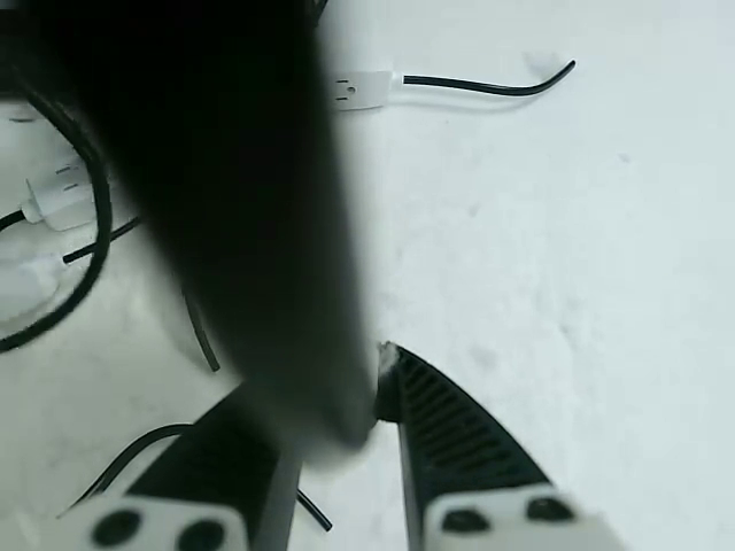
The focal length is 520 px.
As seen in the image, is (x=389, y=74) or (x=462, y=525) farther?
(x=389, y=74)

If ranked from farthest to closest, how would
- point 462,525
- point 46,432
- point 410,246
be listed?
point 410,246, point 46,432, point 462,525

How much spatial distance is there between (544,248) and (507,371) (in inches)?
2.88

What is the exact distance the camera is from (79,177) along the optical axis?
0.874 feet

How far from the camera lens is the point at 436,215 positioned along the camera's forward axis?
0.916 feet

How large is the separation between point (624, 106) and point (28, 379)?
0.355 metres

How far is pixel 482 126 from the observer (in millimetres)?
308

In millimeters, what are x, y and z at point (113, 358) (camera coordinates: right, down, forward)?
(-118, 37, 232)

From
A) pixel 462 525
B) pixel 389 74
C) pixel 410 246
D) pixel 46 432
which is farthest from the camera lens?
pixel 389 74

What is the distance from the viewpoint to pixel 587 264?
0.901 ft

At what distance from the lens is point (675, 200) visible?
0.298 metres

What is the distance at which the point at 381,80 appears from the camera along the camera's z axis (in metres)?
0.315

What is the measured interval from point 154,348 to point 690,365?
0.256 m

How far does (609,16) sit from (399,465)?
331mm

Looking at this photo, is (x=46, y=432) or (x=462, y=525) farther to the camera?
(x=46, y=432)

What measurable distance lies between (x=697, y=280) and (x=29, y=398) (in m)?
0.327

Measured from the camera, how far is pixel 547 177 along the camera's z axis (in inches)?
11.68

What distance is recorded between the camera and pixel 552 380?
24.5cm

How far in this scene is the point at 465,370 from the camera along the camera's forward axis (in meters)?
0.244

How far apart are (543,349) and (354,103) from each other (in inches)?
6.89

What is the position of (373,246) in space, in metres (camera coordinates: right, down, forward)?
(-0.002, -0.015, 0.267)

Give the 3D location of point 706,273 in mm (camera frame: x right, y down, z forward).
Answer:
(176, -1, 278)
